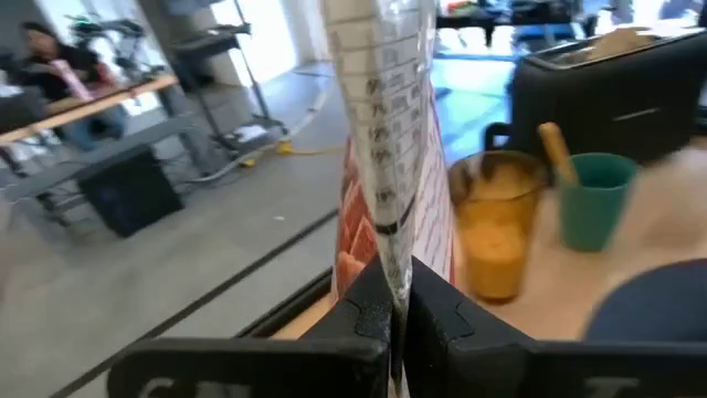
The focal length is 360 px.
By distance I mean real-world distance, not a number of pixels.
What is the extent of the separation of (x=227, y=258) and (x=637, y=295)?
6.406 ft

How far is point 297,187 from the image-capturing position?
2.52 m

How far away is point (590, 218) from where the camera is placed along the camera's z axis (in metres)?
0.40

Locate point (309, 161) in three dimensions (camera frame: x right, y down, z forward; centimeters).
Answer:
(-37.0, -32.1, 281.8)

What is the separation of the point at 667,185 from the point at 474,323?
2.020 ft

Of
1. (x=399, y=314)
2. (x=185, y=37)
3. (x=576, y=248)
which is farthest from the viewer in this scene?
(x=185, y=37)

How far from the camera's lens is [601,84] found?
0.46m

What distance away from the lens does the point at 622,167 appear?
16.09 inches

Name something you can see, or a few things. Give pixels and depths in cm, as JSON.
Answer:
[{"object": "orange-handled spoon", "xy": [557, 149], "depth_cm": 37.0}]

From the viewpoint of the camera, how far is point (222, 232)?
2.25 metres

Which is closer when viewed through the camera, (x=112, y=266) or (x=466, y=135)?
(x=112, y=266)

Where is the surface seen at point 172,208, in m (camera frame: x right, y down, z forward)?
(-1.348, 0.041, 2.606)

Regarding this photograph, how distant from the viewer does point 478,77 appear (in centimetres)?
353.6

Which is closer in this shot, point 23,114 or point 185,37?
point 23,114

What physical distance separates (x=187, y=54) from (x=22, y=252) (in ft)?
6.22

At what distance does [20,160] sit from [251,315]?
7.447 ft

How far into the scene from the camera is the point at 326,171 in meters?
2.62

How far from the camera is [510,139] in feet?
1.97
